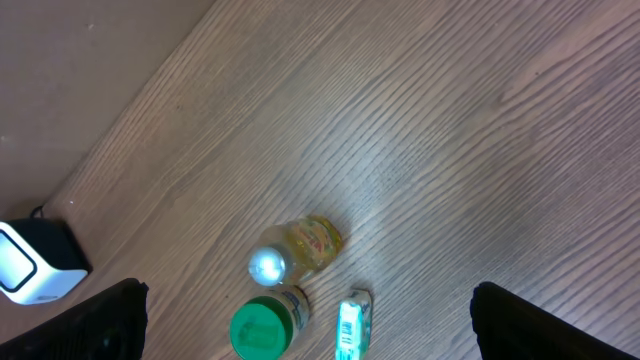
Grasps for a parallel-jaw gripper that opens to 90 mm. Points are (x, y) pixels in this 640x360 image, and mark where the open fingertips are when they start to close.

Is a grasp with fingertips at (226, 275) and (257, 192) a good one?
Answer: No

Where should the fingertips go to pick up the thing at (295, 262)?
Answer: [[259, 239], [302, 280]]

